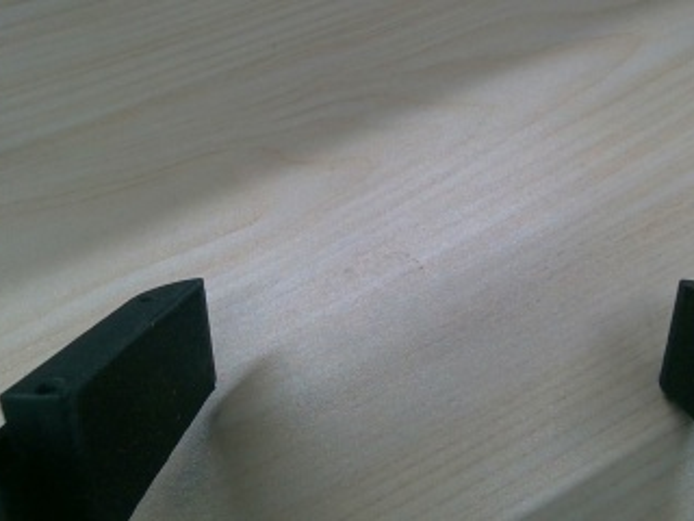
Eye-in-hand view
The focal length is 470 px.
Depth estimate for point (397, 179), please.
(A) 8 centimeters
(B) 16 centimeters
B
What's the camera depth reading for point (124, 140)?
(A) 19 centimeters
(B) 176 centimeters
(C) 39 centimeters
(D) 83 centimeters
A
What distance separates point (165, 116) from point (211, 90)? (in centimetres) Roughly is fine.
2 centimeters
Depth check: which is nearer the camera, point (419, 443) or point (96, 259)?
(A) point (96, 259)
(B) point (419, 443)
B
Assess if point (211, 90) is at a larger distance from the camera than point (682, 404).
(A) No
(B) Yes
B
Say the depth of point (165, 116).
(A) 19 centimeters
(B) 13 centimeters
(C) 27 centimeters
A
